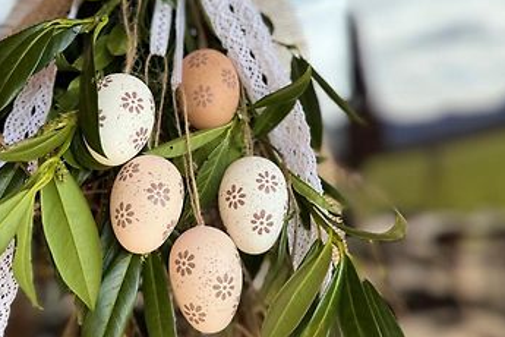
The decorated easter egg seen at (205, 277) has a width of 37 millimeters.
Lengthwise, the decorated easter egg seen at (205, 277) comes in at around 55 millimeters.
